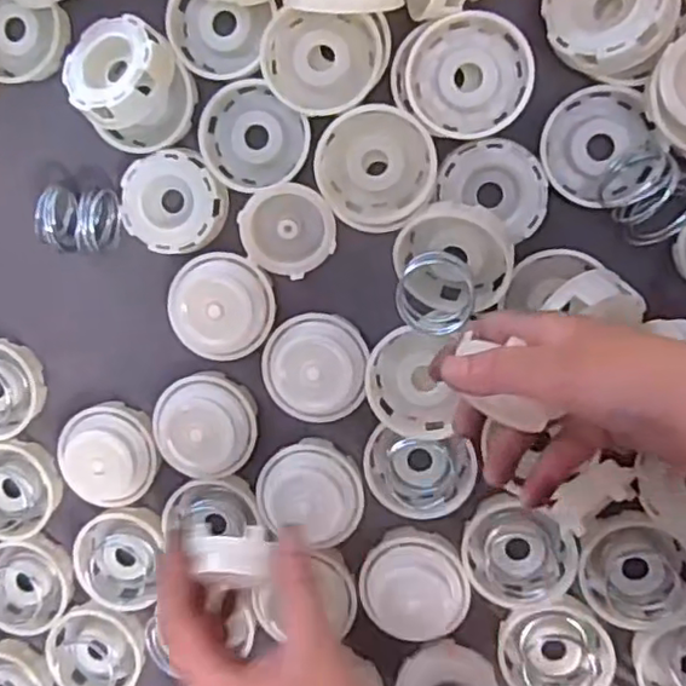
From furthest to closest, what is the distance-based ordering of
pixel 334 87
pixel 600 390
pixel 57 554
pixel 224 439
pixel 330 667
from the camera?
pixel 57 554 → pixel 224 439 → pixel 334 87 → pixel 330 667 → pixel 600 390

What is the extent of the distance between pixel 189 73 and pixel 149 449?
0.22 m

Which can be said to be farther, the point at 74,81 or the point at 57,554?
the point at 57,554

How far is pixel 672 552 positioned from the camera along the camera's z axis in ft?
1.42

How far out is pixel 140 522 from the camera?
1.526 feet

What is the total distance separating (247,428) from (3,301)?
7.21 inches

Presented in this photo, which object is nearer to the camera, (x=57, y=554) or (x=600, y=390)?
(x=600, y=390)

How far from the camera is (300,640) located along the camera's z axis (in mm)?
327

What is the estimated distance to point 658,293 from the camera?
0.41 m

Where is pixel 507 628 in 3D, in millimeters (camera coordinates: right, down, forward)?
(94, 163, 450)

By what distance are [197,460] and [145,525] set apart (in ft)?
0.24

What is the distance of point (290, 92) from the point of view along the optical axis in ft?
1.25

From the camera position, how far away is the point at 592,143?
384 millimetres

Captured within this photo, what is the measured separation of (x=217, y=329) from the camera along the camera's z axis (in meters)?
0.40

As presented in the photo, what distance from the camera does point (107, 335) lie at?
1.467 feet

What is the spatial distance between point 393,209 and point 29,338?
0.25 meters

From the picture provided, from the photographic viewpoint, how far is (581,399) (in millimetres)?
292

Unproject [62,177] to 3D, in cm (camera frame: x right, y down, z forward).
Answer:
(-17.3, -10.2, 43.1)

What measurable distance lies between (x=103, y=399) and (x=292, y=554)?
7.13 inches

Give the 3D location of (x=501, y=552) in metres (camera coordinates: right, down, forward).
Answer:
(0.090, 0.118, 0.439)

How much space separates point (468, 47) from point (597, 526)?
27.5 cm

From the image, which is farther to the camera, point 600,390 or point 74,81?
point 74,81

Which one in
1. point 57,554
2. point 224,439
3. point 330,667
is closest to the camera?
point 330,667
